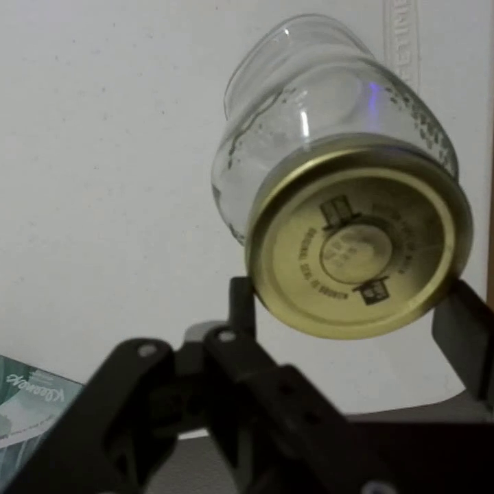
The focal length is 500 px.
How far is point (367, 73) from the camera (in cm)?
14.8
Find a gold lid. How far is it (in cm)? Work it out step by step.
Pixel: (359, 235)
Opposite edges: (247, 236), (471, 236)
Size in the image = 471 - 247 = 224 px
Actual size ~ 6.7 cm
Distance from the camera = focal length * actual size / size in the image = 500 * 6.7 / 224 = 15.0 cm
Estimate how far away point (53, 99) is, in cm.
29.9
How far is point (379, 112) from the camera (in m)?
0.15
